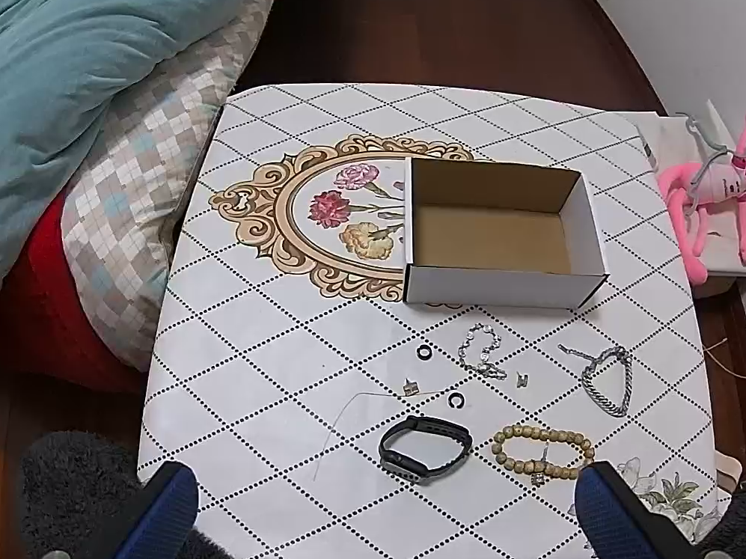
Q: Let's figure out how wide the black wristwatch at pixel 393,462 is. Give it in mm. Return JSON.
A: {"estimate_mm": 71}
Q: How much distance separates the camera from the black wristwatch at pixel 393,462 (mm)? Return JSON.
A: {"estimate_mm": 366}
